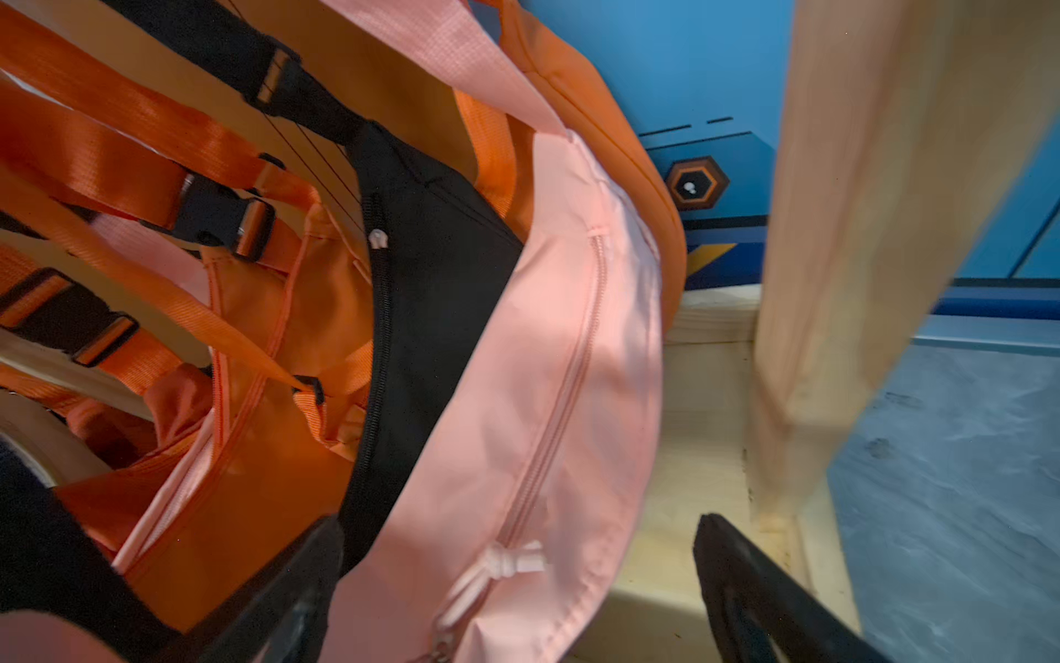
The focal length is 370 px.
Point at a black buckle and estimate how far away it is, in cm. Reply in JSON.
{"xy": [211, 215], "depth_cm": 24.3}
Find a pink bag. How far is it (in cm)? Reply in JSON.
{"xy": [483, 576], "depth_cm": 14.1}
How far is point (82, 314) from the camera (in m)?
0.26
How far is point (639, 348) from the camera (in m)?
0.17
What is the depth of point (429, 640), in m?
0.14
